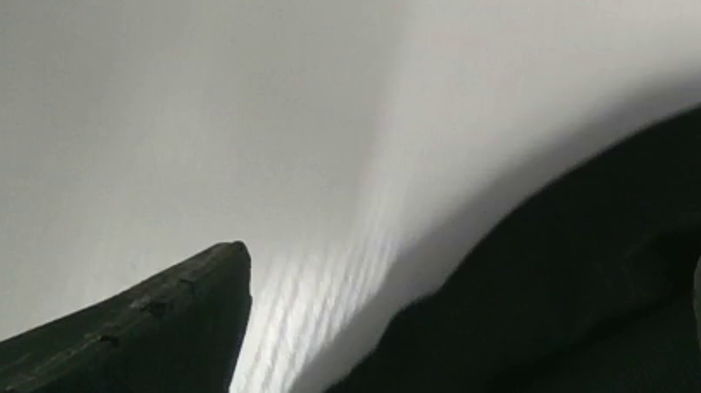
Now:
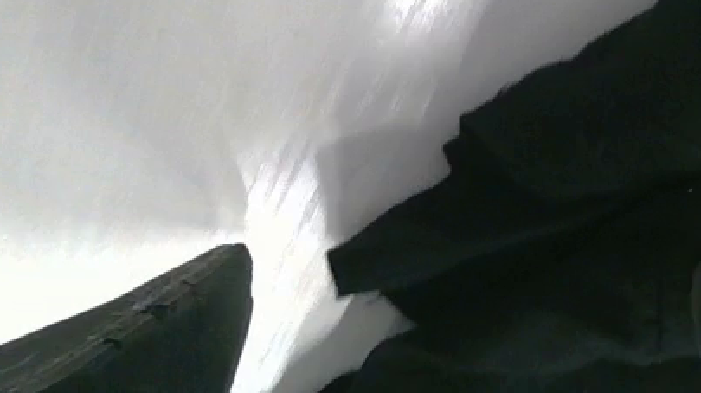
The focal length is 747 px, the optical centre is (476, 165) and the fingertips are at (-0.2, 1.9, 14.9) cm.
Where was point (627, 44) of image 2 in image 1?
[368, 368]
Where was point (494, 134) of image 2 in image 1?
out of view
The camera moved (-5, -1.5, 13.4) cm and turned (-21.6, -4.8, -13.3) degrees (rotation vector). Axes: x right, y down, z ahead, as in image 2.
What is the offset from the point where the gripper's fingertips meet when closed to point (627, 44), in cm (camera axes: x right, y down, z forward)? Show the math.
Same point in image 1: (368, 368)
Lens distortion: small
Without the rotation = (368, 368) rotated by (21.6, 4.8, 13.3) degrees = (423, 61)
Parallax in x = 423 - 627 = -204 px
Pixels from centre = 423 - 476 = -53 px
Depth = (focal length × move right - pixels from centre × move ahead) / parallax = (747 × (-5) - (-53) × 13.4) / (-204) = (-3735 - (-710.2)) / (-204) = -3024.8 / (-204) = 14.8 cm
Right of the camera = (x - centre x) × depth / focal length = (627 - 476) × 14.8 / 747 = 3.0 cm
Down from the camera = (y - centre y) × depth / focal length = (44 - 165) × 14.8 / 747 = -2.4 cm
Offset = (right, down, depth) - fingertips = (3.0, -2.4, 14.8) - (-0.2, 1.9, 14.9) = (3.2, -4.3, -0.1) cm
Between the fingers? no
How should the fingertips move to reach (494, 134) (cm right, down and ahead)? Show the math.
Same point in image 1: out of view, so can't triangulate
Estimated depth ≈ 15.3 cm
Right of the camera = (x - centre x) × depth / focal length = (494 - 476) × 15.3 / 747 = 0.4 cm
Down from the camera = (y - centre y) × depth / focal length = (134 - 165) × 15.3 / 747 = -0.6 cm
Offset = (right, down, depth) - fingertips = (0.4, -0.6, 15.3) - (-0.2, 1.9, 14.9) = (0.6, -2.5, 0.4) cm
Between the fingers? no
